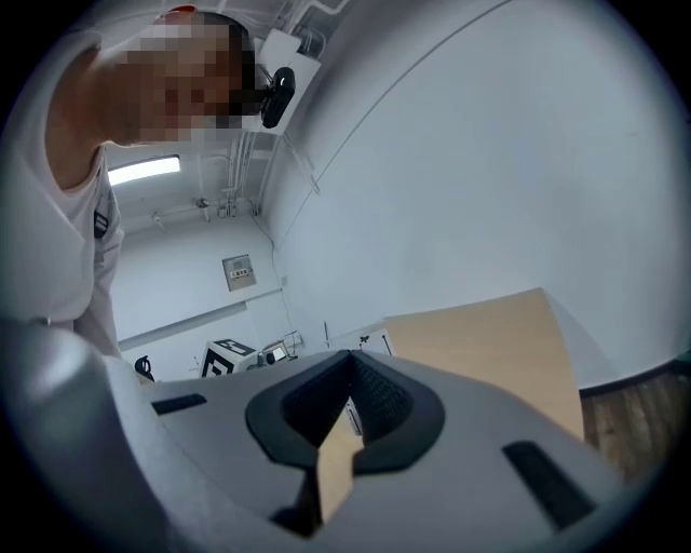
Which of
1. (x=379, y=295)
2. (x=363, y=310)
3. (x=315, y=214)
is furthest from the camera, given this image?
(x=315, y=214)

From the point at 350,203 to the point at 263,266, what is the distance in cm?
193.1

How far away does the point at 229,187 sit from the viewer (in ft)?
5.886

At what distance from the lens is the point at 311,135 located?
1.242 m

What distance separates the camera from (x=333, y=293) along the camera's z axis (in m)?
1.570

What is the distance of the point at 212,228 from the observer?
2099mm

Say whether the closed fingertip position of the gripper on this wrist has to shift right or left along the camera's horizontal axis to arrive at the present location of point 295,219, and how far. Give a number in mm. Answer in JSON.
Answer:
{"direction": "left", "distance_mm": 590}

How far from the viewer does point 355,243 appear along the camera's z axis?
1190 millimetres

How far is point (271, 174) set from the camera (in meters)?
1.892

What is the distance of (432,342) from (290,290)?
83.76 inches

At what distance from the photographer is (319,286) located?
5.706 ft

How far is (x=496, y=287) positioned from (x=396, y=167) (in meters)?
0.807

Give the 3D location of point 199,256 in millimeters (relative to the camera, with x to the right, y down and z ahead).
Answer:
(-2213, -275, 1928)

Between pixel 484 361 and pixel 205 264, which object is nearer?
pixel 484 361

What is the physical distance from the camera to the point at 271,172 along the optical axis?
186.7 cm

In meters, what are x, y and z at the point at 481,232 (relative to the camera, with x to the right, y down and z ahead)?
(0.599, -0.190, 0.603)

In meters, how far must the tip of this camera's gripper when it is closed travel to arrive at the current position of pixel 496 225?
0.826

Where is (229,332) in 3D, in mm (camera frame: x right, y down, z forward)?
(-1729, 836, 2007)

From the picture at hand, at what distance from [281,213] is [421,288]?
193.1 cm

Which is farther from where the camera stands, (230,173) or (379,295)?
(230,173)

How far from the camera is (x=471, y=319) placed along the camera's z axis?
58.6cm

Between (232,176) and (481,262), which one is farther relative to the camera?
(232,176)

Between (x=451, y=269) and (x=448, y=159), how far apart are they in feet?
1.776

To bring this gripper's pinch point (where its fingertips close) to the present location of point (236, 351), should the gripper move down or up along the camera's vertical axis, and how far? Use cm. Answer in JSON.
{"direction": "down", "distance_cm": 5.9}

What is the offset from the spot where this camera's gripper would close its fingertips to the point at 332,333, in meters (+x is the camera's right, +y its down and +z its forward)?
(-0.174, 0.613, 1.691)

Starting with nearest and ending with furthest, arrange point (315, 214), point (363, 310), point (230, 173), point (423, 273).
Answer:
point (423, 273)
point (363, 310)
point (315, 214)
point (230, 173)

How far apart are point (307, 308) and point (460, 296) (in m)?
1.792
